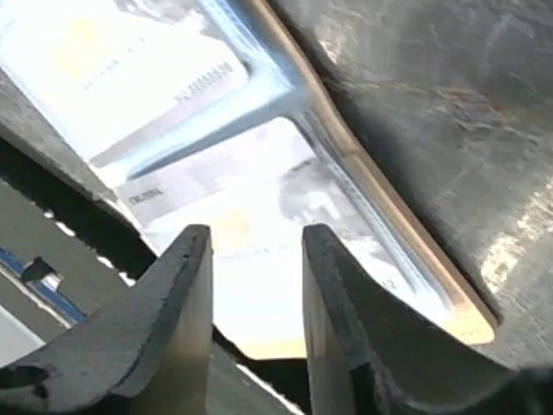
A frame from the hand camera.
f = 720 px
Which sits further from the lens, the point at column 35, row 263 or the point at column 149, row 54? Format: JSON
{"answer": "point at column 35, row 263"}
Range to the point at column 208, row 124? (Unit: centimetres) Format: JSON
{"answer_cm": 17.8}
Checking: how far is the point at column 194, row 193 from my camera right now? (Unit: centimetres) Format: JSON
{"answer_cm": 19.9}
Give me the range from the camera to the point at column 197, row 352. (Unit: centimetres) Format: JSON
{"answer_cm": 12.0}
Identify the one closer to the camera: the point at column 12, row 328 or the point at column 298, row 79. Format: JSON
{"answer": "point at column 298, row 79"}
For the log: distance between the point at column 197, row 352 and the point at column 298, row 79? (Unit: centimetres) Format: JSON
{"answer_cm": 6.4}
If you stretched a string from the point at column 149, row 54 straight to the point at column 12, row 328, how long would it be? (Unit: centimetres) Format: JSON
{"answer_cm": 26.5}
